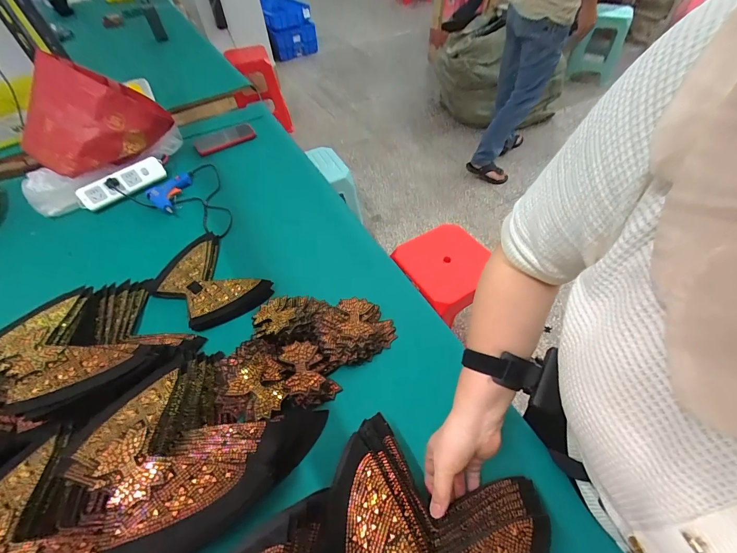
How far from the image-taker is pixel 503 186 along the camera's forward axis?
1826mm

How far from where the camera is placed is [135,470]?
367 mm

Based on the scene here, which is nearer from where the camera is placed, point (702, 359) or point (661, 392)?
point (702, 359)

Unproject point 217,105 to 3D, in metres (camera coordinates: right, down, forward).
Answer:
(-0.505, -0.571, 1.136)

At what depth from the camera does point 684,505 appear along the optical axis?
0.190m

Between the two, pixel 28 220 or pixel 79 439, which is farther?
pixel 28 220

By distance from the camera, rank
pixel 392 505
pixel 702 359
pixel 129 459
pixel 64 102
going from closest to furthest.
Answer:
1. pixel 702 359
2. pixel 392 505
3. pixel 129 459
4. pixel 64 102

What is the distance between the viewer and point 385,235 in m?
1.645

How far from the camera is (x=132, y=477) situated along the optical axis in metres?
0.363

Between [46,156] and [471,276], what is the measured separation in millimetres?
1102

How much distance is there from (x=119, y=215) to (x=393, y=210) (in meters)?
1.198

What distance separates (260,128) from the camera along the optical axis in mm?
967

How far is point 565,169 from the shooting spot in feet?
0.832

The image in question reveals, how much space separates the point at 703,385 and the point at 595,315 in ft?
0.267

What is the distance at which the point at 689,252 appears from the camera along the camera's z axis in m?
0.172

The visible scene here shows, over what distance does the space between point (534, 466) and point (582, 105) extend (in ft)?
7.932

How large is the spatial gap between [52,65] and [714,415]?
115.8cm

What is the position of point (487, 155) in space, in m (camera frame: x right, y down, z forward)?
(0.618, -0.628, 1.762)

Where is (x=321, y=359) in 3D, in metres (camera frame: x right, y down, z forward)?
(-0.073, 0.129, 0.527)

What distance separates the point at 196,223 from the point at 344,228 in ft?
1.080

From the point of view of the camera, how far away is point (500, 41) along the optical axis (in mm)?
1872

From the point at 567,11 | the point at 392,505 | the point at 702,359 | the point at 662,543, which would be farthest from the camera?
the point at 567,11

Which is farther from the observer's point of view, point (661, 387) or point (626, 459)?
point (626, 459)
